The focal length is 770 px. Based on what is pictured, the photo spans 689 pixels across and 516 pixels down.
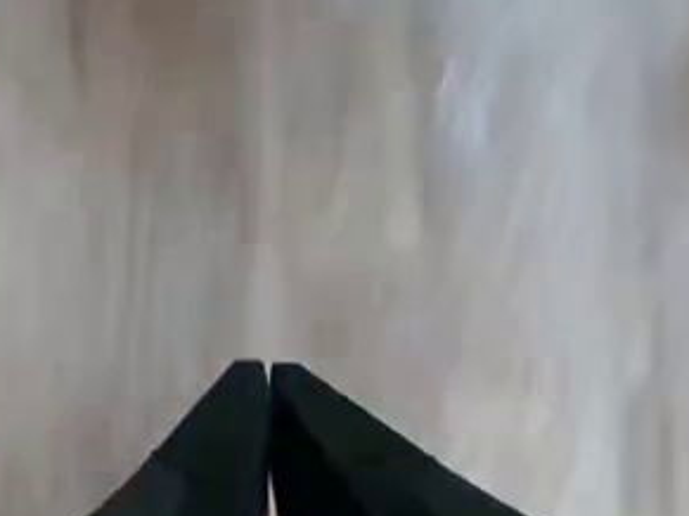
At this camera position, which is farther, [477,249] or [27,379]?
[477,249]

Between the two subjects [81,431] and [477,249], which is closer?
[81,431]

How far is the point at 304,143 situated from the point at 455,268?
0.189 feet

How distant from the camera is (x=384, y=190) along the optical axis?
9.03 inches

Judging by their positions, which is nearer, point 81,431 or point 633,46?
point 81,431

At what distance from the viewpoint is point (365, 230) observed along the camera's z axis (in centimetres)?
22.5

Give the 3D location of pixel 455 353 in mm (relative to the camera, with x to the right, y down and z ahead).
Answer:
(30, 27, 229)

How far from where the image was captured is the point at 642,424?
247 millimetres

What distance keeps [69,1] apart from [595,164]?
6.59 inches

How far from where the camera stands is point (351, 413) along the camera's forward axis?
0.286 ft

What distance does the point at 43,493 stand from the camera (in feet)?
0.59

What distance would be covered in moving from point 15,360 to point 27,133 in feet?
0.20

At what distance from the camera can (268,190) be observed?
216 mm

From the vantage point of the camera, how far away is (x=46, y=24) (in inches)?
7.89

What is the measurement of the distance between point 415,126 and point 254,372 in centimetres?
15.1

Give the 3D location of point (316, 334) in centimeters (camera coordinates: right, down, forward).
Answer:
(-0.9, 2.1, 21.4)

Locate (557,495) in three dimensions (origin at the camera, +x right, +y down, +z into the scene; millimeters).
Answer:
(59, 68, 233)

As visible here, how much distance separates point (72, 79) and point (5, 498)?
112 millimetres

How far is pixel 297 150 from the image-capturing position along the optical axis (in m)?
0.22

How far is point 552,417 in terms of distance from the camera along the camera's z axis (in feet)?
0.78

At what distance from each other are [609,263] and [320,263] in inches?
3.67
